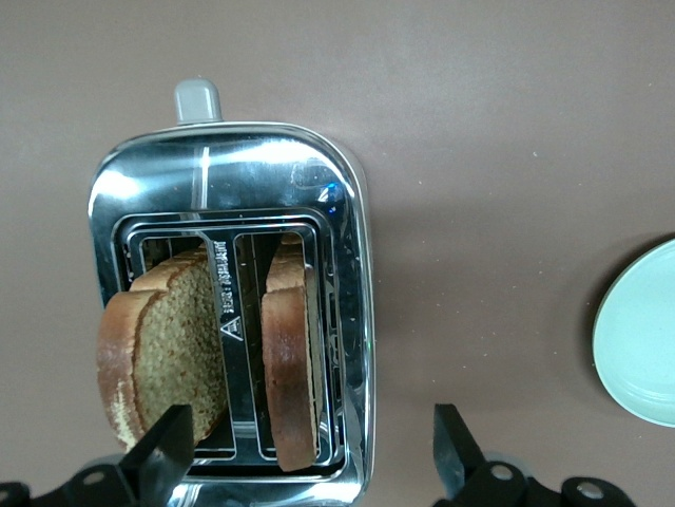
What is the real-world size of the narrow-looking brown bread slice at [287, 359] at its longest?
The longest side of the narrow-looking brown bread slice at [287, 359] is approximately 4.7 inches.
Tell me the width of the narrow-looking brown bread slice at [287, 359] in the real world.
The narrow-looking brown bread slice at [287, 359] is roughly 0.8 inches across.
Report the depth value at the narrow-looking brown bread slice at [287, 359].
The narrow-looking brown bread slice at [287, 359] has a depth from the camera of 7.3 inches.
